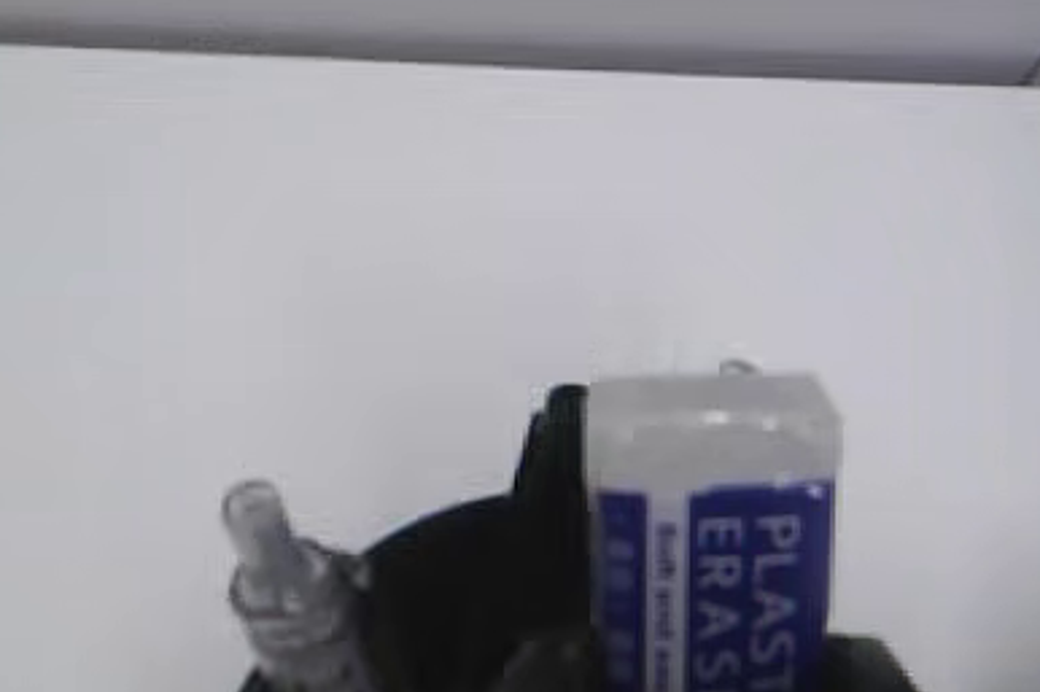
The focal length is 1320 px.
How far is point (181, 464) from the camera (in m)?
0.259
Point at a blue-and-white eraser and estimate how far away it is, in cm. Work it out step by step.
Pixel: (712, 647)
Opposite edges: (606, 657), (819, 652)
Apparent size = √((819 − 606)² + (657 − 652)²) = 213 px
Actual size ≈ 1.7 cm
Distance from the camera = focal length × actual size ÷ apparent size = 1320 × 1.7 ÷ 213 = 10.5 cm
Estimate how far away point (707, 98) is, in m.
0.322
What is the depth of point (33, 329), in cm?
26.1
